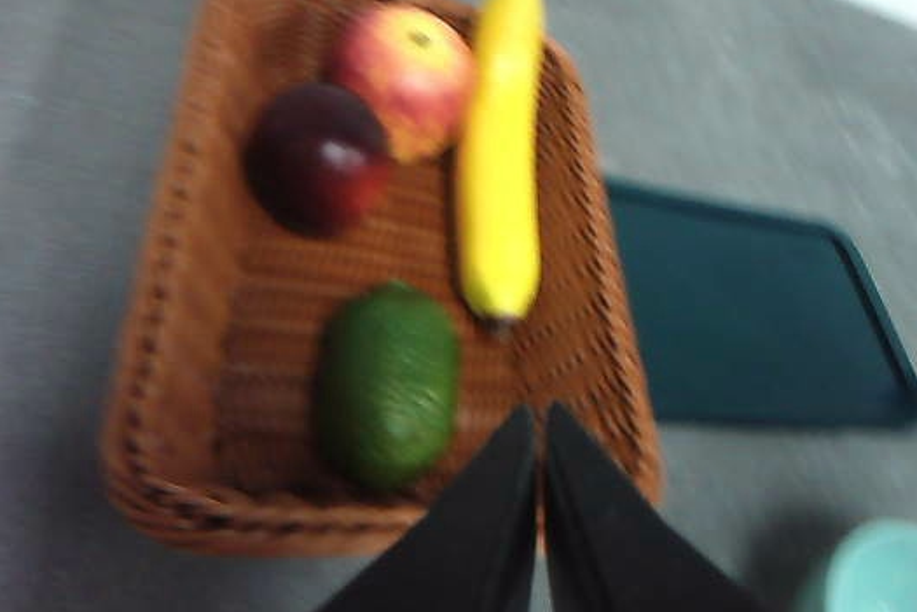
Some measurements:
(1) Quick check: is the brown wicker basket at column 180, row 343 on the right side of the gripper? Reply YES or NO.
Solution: NO
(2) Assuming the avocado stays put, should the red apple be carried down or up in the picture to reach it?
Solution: down
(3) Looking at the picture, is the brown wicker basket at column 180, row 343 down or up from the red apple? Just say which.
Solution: down
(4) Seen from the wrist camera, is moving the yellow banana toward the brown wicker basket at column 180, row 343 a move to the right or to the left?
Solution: left
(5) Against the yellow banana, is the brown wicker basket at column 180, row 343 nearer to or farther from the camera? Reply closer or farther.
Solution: closer
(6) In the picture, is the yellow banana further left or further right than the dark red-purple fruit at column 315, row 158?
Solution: right
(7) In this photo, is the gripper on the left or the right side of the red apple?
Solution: right
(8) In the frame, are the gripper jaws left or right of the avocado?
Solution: right
